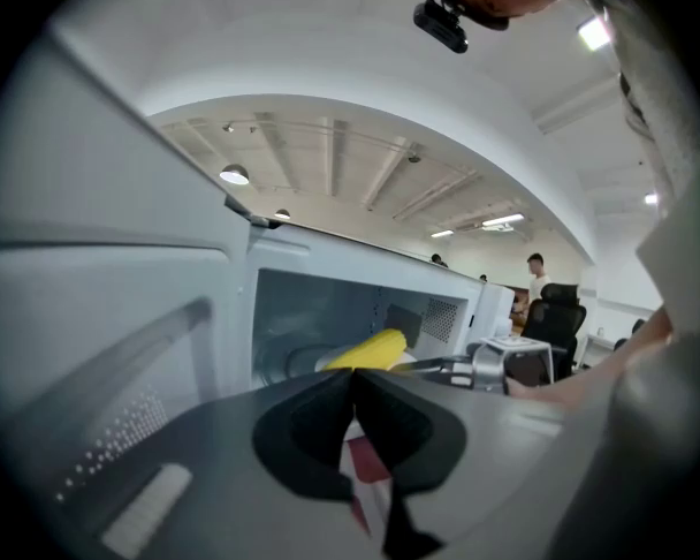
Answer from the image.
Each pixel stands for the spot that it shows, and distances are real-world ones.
Between the point at column 383, row 184 and the point at column 316, row 138, the distance is 6 ft.
The estimated depth of the point at column 383, row 184 from the camera is 12 ft.
Of the point at column 356, row 166 and the point at column 316, row 138, the one nearer the lens is the point at column 316, row 138.
The distance of the point at column 267, row 222 from the point at column 312, row 154 is about 13 ft.
Relative to the camera, the point at column 312, row 154 sits at a depth of 10 ft.
Between the point at column 328, row 154 and the point at column 267, row 222, the one more in the foreground is the point at column 267, row 222.
distance from the point at column 328, row 154 to the point at column 356, row 166 is roughly 2 ft
